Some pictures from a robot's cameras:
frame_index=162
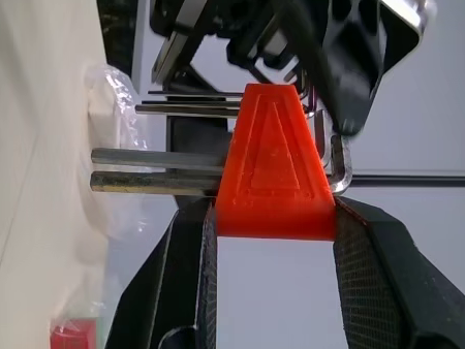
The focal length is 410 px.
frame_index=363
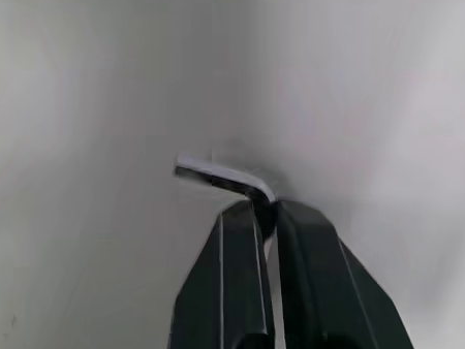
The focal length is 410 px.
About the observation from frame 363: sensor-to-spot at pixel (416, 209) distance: 10.2cm.
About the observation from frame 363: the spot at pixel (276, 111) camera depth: 10.5cm.
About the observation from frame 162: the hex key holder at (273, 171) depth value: 10.2cm.
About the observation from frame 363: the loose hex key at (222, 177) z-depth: 9.8cm.
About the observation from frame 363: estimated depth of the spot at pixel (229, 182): 9.9cm.
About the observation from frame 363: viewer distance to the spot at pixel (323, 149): 10.4cm.
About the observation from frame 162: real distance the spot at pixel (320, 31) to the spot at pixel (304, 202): 4.2cm.
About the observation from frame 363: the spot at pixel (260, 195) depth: 9.8cm.
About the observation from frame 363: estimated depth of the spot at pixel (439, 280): 10.1cm.
